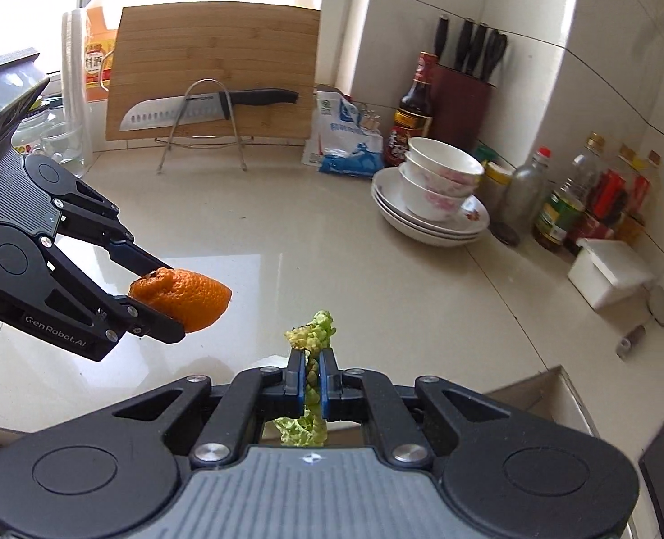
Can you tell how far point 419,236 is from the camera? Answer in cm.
42.7
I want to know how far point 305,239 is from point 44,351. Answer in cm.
32.2
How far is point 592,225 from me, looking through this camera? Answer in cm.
50.0
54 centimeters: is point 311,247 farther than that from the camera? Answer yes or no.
No
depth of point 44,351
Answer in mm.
218
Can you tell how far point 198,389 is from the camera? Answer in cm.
7.8
